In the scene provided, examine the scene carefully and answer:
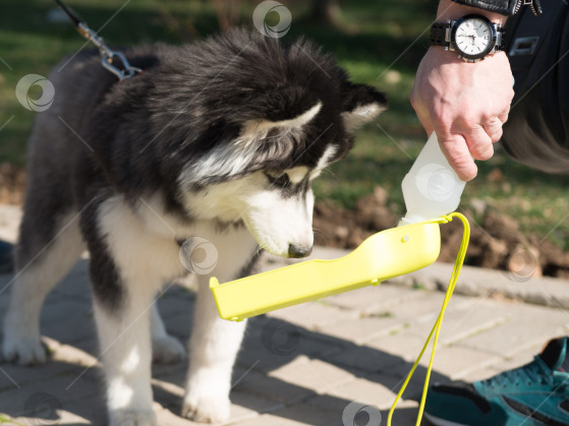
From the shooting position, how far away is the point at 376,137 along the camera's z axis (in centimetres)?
725

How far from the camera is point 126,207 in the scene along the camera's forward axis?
120 inches

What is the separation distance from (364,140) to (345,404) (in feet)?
13.2

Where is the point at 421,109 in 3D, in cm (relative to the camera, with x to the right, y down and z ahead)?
(36, -27, 230)

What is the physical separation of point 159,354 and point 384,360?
0.97m

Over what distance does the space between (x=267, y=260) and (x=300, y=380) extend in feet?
4.34

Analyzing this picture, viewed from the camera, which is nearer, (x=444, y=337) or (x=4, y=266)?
(x=444, y=337)

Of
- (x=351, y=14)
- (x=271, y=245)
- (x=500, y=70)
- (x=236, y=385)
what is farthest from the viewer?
(x=351, y=14)

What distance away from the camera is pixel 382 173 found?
6.08 m

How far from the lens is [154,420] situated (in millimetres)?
3082

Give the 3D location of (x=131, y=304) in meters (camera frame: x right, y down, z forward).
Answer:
(-0.55, 0.33, 3.12)

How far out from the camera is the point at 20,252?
3782 millimetres

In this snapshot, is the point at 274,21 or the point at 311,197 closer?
the point at 311,197

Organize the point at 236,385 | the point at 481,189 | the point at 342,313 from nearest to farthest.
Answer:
1. the point at 236,385
2. the point at 342,313
3. the point at 481,189

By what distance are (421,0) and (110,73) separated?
841cm

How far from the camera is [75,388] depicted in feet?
11.3

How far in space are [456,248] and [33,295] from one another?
90.3 inches

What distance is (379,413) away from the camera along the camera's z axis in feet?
10.6

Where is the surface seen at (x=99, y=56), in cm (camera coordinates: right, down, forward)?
(-82, -69, 381)

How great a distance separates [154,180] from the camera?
9.60 feet

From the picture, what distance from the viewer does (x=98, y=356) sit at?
147 inches

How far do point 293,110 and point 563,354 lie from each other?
1344 mm

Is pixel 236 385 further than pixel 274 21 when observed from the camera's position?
No
